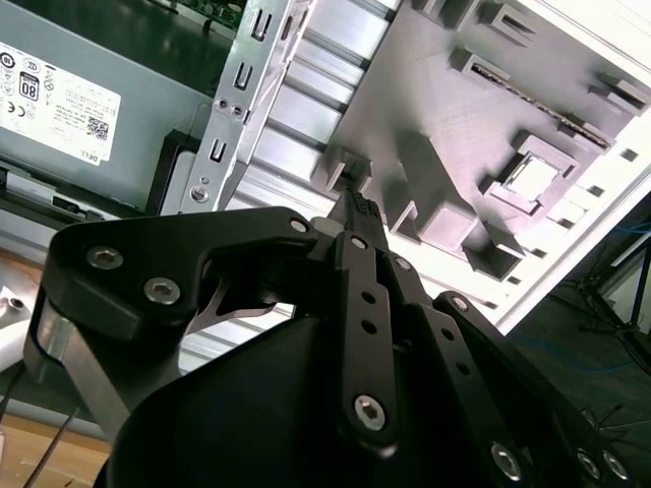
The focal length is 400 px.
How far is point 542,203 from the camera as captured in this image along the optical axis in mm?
376

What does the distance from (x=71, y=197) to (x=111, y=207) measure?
2.0 centimetres

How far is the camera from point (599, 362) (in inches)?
65.74

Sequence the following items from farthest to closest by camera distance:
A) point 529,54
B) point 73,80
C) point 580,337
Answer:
point 580,337 > point 529,54 > point 73,80

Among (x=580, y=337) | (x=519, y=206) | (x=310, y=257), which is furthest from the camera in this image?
(x=580, y=337)

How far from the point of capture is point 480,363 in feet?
0.350

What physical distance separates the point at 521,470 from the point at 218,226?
0.080 m

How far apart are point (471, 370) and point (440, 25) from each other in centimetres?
29.6

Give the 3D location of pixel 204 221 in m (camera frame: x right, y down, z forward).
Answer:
(-0.029, -0.005, 0.099)

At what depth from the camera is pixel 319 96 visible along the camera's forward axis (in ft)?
1.125

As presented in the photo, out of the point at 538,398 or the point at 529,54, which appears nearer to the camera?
the point at 538,398

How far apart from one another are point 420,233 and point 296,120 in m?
0.172

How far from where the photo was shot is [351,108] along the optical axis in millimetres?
344

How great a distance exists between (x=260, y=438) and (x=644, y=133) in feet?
1.408

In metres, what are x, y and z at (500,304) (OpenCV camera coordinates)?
(0.201, 0.072, 0.458)

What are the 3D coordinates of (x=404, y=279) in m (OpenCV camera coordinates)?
(0.024, 0.011, 0.121)

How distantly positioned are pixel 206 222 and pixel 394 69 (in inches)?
10.91

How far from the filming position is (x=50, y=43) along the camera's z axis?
183mm

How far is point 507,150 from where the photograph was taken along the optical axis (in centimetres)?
35.6

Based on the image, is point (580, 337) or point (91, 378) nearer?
point (91, 378)

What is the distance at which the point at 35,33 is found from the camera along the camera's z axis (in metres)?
0.181

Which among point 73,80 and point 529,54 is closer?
point 73,80

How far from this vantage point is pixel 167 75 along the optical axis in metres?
0.191
